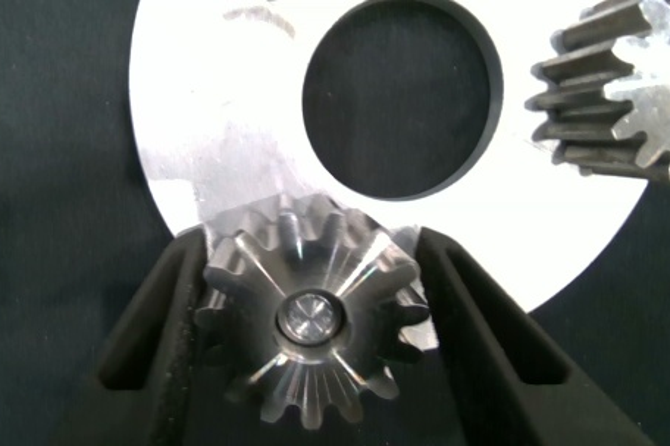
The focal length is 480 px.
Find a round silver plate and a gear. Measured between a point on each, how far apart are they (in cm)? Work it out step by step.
Round silver plate: pixel (222, 50), depth ≈ 11.6 cm
Gear: pixel (313, 301), depth ≈ 10.1 cm
Offset in the image plane ≈ 6.3 cm
Depth offset = 11.6 - 10.1 = 1.5 cm
Distance = √(offset in the image plane² + depth offset²) = √(6.3² + 1.5²) = 6.5 cm
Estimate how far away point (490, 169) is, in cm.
12.2
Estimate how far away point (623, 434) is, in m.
0.067
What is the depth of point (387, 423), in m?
0.150
